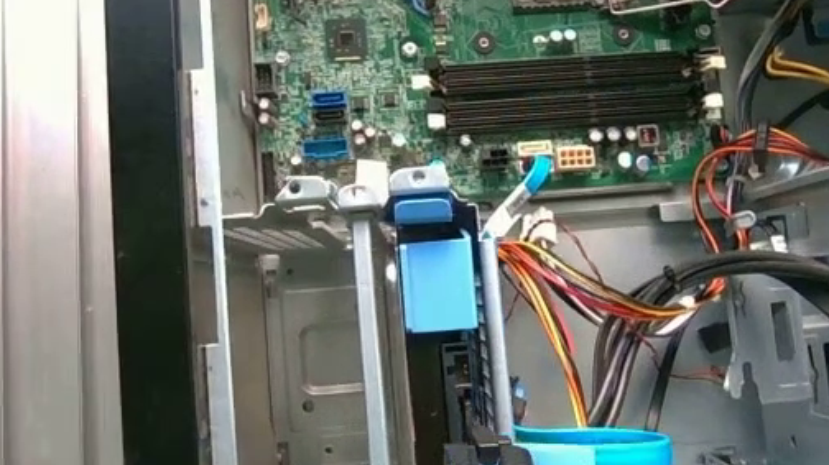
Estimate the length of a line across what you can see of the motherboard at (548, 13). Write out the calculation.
Physical size ~ 24.6 cm
Edges: (254, 13), (711, 13)
Apparent size = 711 - 254 = 457 px
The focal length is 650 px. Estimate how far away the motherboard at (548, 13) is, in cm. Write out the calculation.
Distance from the camera = focal length * physical size / apparent size = 650 * 24.6 / 457 = 35.0 cm
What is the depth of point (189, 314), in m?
0.17
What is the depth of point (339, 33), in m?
0.34
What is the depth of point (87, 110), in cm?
35.1
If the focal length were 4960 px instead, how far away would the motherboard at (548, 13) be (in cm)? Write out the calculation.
Distance from the camera = focal length * physical size / apparent size = 4960 * 24.6 / 457 = 267.0 cm
